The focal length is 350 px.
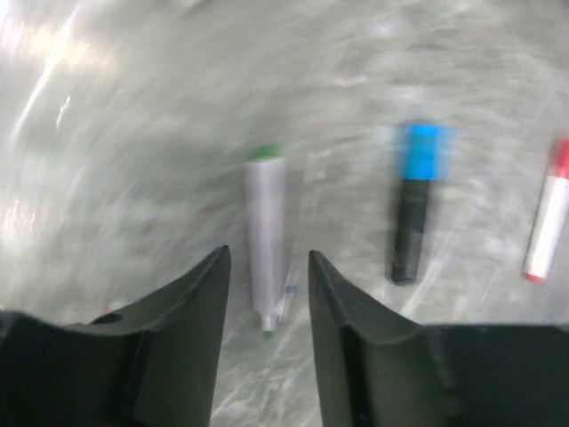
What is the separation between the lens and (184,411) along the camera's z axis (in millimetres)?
84

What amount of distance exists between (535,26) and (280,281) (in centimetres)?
24.6

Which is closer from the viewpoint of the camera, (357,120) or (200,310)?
(200,310)

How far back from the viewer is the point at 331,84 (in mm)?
186

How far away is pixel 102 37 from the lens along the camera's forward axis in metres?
0.140

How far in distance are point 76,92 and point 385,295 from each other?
21.3 cm

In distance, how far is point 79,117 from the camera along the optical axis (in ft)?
0.470

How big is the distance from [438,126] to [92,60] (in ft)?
0.647

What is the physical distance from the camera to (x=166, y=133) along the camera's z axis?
0.159 metres

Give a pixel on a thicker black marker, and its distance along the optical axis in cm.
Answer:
(413, 218), 21.6 cm

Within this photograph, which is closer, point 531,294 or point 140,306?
point 140,306

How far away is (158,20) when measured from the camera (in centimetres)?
14.6

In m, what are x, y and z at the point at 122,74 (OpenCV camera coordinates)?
(-0.068, -0.060, 0.146)

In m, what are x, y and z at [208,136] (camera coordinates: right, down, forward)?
(-0.036, -0.038, 0.167)

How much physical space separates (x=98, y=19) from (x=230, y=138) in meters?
0.071

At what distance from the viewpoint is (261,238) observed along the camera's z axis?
0.191 metres

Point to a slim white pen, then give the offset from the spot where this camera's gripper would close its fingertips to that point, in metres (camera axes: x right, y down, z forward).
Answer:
(265, 238), offset (-0.004, -0.005, 0.043)

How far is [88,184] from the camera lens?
0.151 meters

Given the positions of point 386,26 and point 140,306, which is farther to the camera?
point 386,26
